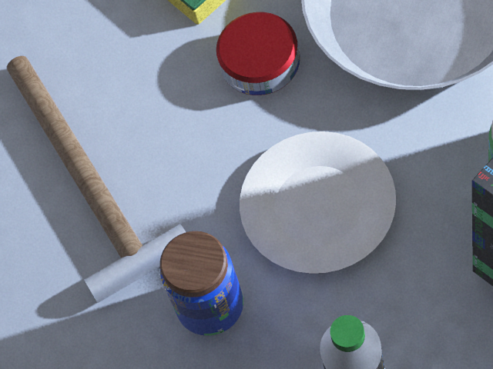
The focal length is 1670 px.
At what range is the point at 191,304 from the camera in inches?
60.92

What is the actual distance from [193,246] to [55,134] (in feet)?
0.828

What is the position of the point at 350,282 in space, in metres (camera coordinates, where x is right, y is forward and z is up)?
(0.102, 1.633, -0.096)

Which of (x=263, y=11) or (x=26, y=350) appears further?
(x=263, y=11)

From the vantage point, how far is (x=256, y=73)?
67.26 inches

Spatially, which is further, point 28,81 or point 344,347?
point 28,81

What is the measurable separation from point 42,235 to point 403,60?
1.354 ft

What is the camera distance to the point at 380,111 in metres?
1.711

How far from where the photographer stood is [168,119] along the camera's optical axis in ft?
5.702

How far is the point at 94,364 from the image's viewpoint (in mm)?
1629

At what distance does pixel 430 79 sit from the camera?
5.627 ft

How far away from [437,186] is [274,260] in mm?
180

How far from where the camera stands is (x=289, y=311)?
162.7 cm

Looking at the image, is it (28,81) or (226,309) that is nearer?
(226,309)

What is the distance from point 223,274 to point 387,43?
351mm

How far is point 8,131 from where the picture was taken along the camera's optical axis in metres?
1.756

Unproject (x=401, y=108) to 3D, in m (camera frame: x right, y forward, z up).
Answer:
(0.159, 1.709, 0.078)
